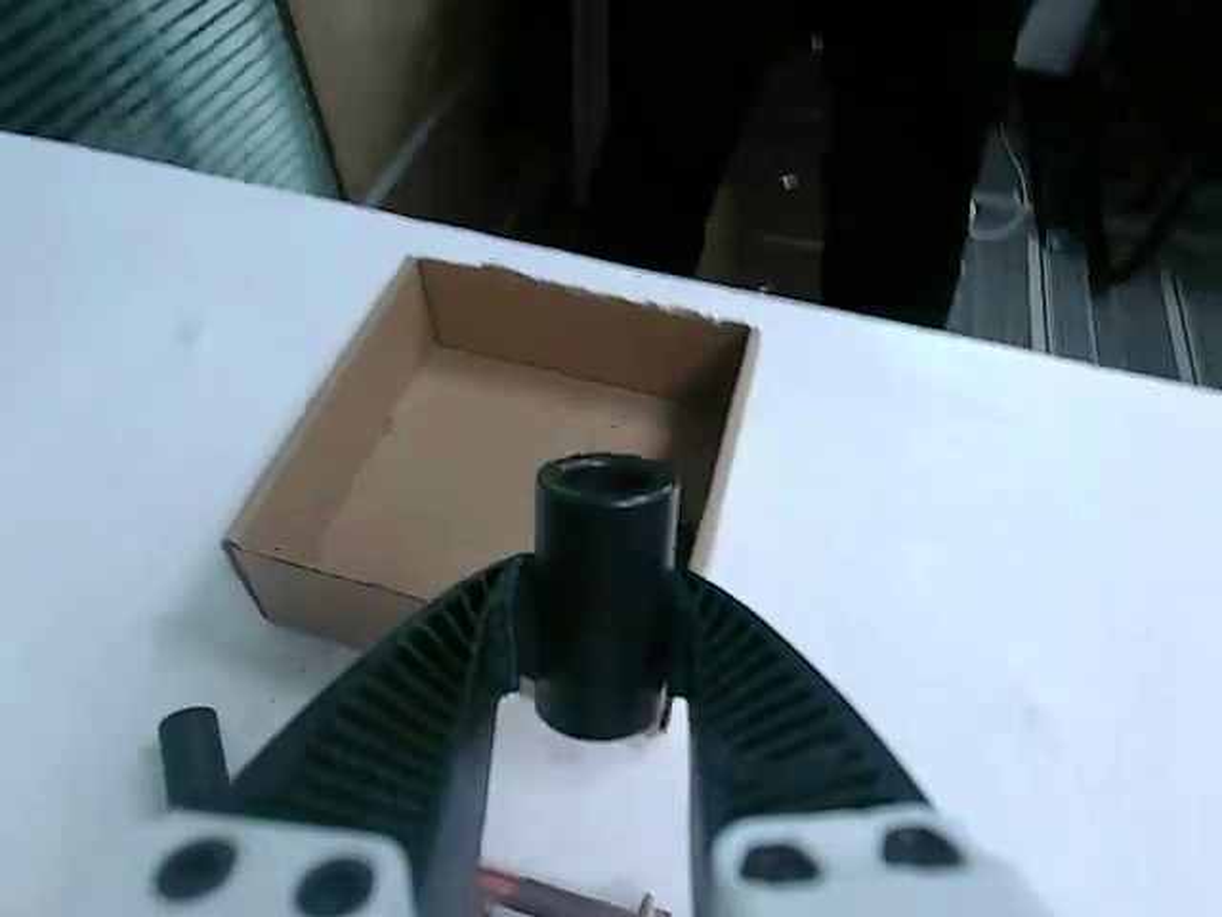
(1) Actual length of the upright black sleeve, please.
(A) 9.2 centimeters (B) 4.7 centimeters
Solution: B
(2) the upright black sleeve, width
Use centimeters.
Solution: 2.3 centimeters
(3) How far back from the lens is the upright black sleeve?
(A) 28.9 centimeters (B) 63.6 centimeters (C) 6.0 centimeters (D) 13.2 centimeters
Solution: D
